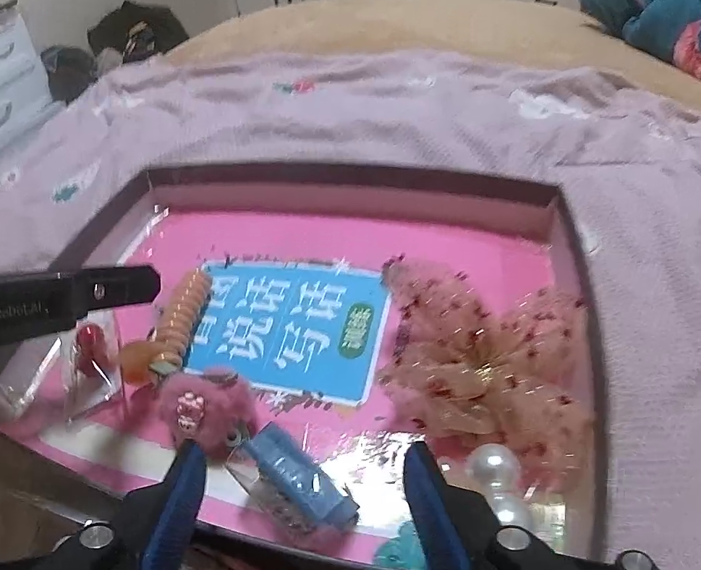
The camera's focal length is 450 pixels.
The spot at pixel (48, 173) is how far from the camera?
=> About 41.8 cm from the camera.
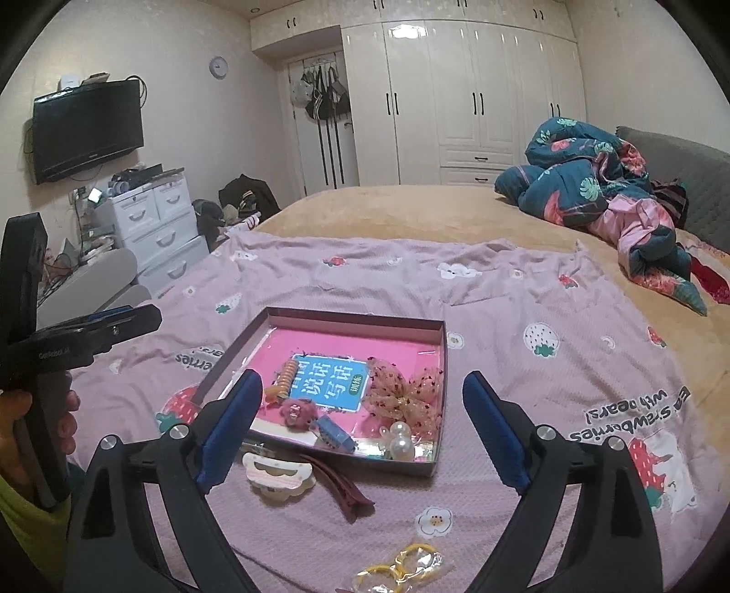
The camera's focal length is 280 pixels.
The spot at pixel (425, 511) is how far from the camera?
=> About 20.4 cm from the camera.
